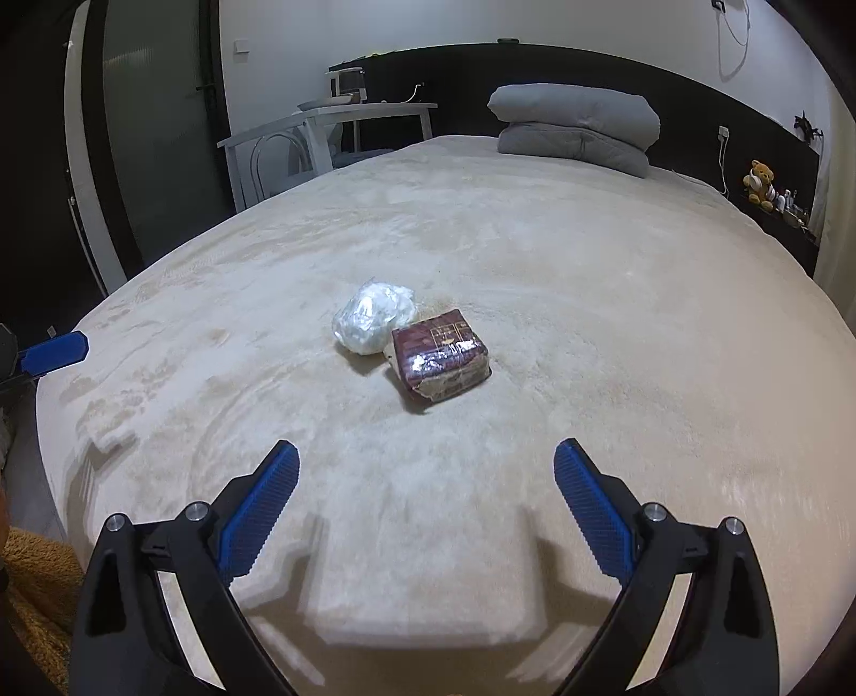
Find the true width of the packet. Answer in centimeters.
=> 6
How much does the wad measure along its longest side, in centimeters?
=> 6
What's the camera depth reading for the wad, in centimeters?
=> 22
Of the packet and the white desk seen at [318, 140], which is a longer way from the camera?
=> white desk
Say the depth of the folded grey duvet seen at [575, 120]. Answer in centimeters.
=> 90
